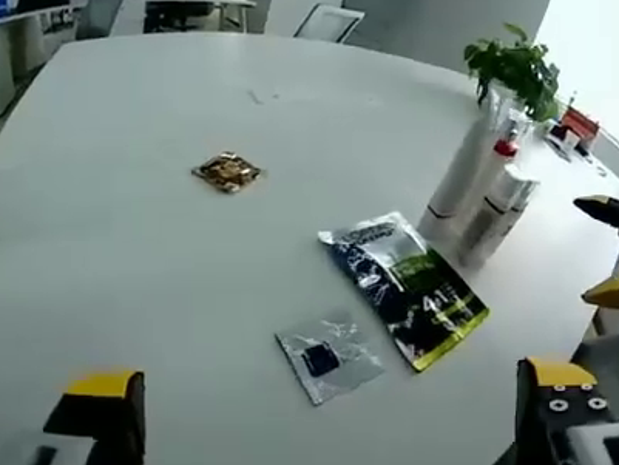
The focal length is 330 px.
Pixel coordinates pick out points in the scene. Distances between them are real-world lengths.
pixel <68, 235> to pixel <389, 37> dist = 343.7 cm.
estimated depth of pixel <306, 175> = 39.7 cm.
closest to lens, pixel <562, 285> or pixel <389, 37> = Pixel <562, 285>.
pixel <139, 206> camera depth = 29.6 cm.
